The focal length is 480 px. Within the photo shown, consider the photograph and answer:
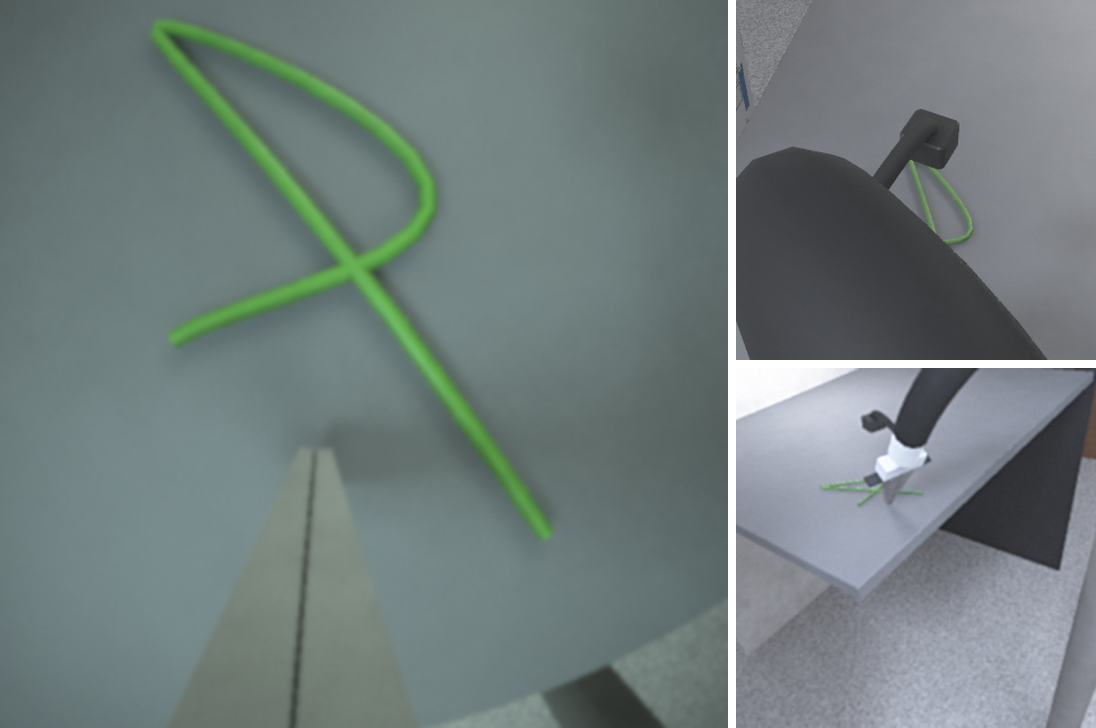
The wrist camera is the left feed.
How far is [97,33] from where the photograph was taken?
0.15 metres

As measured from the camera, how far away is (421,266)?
145mm

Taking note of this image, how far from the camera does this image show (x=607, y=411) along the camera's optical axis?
5.64 inches

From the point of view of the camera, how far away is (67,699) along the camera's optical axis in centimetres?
13.9

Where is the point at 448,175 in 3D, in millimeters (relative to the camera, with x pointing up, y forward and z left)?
(61, 147, -28)

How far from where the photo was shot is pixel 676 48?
14.9cm

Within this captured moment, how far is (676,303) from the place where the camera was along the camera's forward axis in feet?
0.47

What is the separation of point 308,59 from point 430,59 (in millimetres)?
44

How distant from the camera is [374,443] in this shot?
0.470ft

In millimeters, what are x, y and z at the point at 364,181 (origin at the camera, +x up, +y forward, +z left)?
(59, 147, 0)

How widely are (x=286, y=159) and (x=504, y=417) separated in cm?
10.8

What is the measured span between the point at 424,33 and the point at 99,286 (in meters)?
0.15

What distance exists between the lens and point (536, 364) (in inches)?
5.67

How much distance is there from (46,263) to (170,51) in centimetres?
9.2

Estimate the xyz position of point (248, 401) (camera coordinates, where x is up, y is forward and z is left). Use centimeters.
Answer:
(-1.1, 14.4, 3.6)

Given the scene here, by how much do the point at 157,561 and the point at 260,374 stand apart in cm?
7.4

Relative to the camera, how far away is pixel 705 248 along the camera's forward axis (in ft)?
0.48
